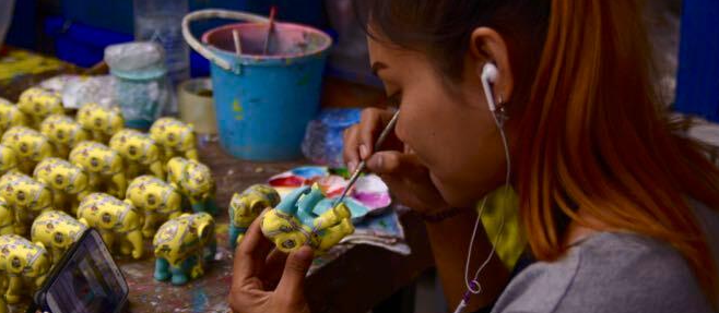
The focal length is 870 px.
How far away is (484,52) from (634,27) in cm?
16

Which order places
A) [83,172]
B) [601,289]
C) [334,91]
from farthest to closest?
[334,91] > [83,172] > [601,289]

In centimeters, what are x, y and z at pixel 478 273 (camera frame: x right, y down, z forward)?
(17, 17, 123)

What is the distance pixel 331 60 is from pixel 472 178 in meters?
1.40

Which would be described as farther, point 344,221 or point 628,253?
point 344,221

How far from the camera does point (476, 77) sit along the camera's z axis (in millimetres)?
871

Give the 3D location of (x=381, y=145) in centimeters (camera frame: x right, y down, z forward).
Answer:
(3, -2, 133)

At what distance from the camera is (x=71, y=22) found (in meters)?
2.38

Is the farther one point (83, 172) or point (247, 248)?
point (83, 172)

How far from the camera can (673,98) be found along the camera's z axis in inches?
65.9

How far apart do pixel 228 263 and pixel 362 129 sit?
0.30 meters

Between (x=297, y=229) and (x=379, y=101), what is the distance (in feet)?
3.50

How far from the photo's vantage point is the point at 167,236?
49.0 inches

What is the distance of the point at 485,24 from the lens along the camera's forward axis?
85 cm

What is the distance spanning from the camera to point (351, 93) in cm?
222

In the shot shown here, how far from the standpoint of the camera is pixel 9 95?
6.49ft

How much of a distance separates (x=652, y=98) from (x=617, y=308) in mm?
256

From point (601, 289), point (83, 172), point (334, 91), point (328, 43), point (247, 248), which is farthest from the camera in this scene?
point (334, 91)

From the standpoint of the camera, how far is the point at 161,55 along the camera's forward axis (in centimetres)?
185

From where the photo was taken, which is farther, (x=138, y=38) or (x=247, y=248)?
(x=138, y=38)

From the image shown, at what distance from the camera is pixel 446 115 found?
89 centimetres

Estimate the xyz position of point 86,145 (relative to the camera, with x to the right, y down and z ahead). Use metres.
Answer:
(-0.47, -0.02, 1.49)

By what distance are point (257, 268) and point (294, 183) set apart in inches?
19.0
